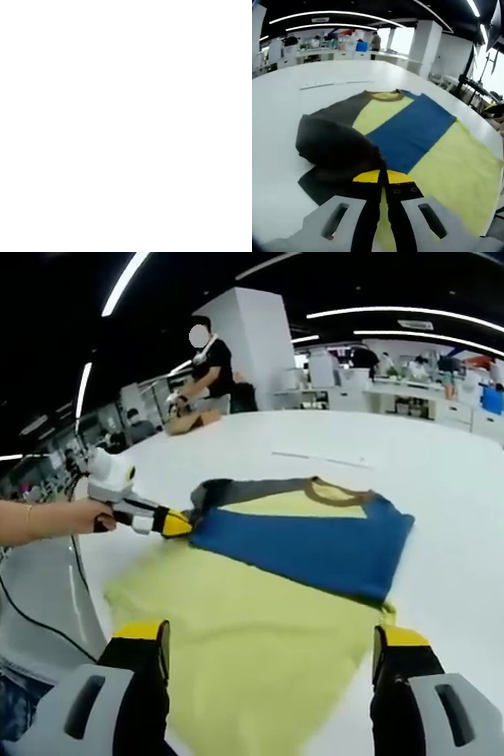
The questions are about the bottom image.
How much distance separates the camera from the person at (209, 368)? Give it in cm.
The person at (209, 368) sits about 143.4 cm away.

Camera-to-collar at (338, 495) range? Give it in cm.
Approximately 37.6 cm.

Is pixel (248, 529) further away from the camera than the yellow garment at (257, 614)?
Yes.

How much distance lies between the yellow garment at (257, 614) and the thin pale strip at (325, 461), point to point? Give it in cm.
Straight line: 41.0 cm.

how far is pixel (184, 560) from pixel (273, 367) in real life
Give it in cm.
~309.2 cm

